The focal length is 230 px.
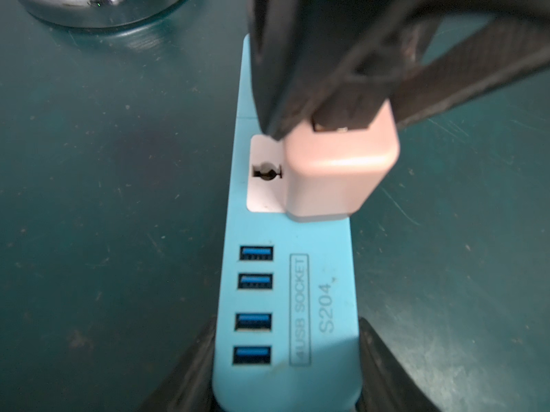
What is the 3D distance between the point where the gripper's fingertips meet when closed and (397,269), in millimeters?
59

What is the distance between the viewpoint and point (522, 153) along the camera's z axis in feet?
0.409

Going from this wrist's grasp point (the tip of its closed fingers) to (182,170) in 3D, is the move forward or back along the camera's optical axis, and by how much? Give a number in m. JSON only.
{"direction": "forward", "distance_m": 0.033}

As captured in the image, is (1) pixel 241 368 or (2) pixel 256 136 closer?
(1) pixel 241 368

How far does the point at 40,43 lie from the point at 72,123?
7.4 centimetres

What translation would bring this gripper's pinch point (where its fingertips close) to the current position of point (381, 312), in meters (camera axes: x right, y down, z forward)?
(0.043, -0.003, 0.009)

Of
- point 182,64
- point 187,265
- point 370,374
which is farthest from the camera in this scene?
point 182,64

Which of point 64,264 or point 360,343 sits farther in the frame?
point 64,264

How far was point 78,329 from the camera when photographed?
0.351 ft

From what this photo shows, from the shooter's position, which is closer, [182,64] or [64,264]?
[64,264]

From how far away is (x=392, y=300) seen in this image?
0.106 meters

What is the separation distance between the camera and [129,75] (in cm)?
15.3

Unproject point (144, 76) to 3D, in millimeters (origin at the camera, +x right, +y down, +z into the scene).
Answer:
(-83, -78, 152)

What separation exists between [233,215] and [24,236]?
0.114m

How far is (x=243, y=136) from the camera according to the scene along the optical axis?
94mm

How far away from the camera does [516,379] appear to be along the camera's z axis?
0.094m

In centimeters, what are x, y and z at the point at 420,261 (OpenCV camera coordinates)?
(7.2, 2.5, 11.0)

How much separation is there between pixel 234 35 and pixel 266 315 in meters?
0.170

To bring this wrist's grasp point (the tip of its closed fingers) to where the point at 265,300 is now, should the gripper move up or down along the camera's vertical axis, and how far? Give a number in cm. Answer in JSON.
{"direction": "up", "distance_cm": 2.1}

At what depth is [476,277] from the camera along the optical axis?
0.106 meters

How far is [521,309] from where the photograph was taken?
101 millimetres

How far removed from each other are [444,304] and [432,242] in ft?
0.089

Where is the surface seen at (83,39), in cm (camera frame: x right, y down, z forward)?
(-13.2, -10.8, 16.6)

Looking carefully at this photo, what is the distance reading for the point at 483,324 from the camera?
0.101 m

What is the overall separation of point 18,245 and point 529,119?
0.948ft

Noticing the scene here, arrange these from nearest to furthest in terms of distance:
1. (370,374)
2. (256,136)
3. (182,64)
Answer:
(370,374) → (256,136) → (182,64)

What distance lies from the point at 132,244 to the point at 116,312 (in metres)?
0.029
